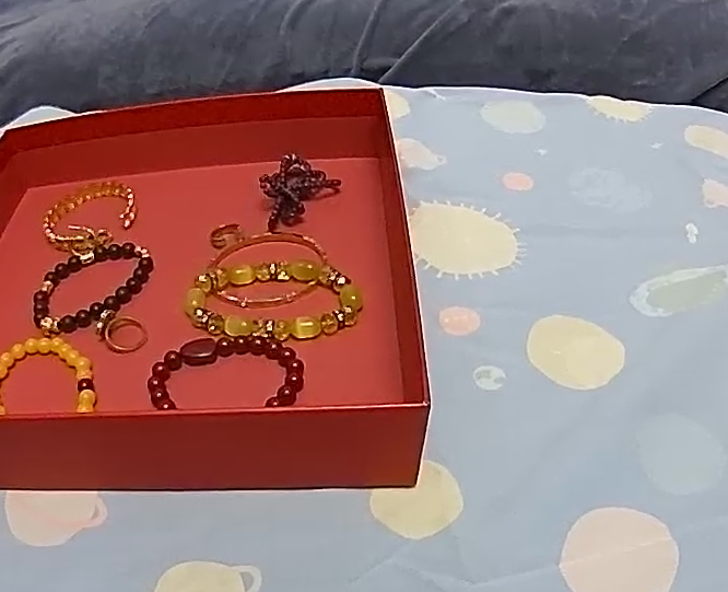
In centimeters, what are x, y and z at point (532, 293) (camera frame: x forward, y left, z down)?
(33.1, -8.4, -0.3)

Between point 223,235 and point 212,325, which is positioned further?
point 223,235

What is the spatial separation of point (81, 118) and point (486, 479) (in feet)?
1.046

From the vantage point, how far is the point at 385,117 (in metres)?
0.362

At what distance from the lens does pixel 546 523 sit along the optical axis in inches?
9.32

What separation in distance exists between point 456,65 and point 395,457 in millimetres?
758

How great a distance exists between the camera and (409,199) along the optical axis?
386 millimetres

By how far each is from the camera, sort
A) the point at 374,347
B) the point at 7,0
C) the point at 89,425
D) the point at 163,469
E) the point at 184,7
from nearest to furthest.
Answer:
1. the point at 89,425
2. the point at 163,469
3. the point at 374,347
4. the point at 184,7
5. the point at 7,0

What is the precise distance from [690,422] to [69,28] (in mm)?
897

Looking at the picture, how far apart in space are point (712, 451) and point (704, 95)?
833mm

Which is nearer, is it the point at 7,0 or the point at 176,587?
the point at 176,587

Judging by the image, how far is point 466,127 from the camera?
18.00 inches

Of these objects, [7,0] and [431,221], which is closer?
[431,221]

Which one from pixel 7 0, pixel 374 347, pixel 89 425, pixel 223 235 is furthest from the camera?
pixel 7 0

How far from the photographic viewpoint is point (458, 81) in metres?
0.895

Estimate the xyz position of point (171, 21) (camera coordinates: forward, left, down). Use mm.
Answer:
(836, 248, -378)

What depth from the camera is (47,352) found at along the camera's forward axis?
302 millimetres

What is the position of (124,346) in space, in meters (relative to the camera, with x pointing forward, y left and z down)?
(0.302, 0.111, 0.021)

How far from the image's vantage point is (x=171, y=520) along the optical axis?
9.37 inches

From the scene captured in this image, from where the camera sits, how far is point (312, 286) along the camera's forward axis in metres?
0.329

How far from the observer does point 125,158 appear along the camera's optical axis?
0.409 m

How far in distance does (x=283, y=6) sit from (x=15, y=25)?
1.333 feet

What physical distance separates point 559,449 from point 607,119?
1.009 feet
